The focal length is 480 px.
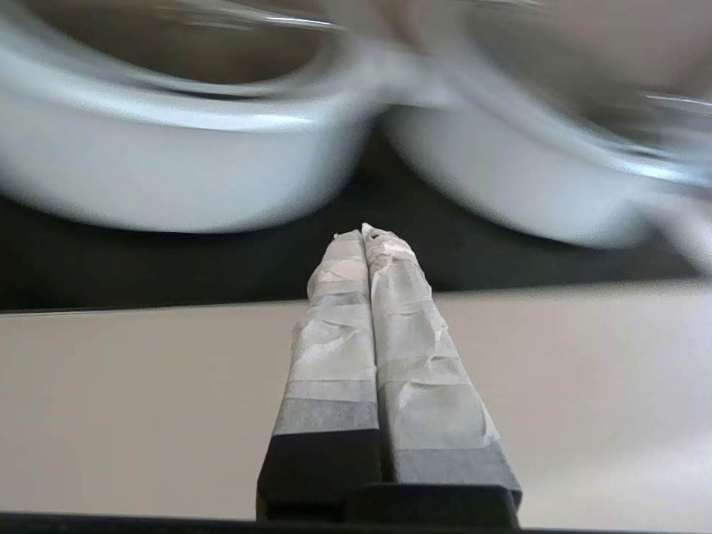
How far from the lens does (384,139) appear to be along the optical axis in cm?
52.3

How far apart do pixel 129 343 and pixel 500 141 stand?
0.341m

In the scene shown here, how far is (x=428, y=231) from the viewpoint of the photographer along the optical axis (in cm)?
44.7

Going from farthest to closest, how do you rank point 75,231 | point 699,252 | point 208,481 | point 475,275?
point 699,252, point 475,275, point 75,231, point 208,481

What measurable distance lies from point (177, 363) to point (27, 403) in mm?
79

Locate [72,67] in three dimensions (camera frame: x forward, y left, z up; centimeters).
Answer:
(25.4, 15.7, 11.0)

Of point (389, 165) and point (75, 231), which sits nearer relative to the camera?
point (75, 231)

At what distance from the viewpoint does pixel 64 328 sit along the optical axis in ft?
0.886

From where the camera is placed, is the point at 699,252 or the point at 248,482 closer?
the point at 248,482

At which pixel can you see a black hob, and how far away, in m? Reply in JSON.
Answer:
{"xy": [110, 268], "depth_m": 0.308}

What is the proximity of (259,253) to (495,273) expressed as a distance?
0.212 metres

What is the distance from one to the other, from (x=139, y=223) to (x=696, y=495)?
17.13 inches

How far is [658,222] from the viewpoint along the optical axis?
59.7 cm

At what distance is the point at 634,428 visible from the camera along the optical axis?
0.365m

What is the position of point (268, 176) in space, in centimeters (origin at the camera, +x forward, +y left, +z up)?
(33.9, 6.3, 6.5)

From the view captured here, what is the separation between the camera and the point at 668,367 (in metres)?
0.424

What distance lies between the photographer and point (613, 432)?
0.356 meters

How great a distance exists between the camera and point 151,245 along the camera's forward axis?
1.088 ft
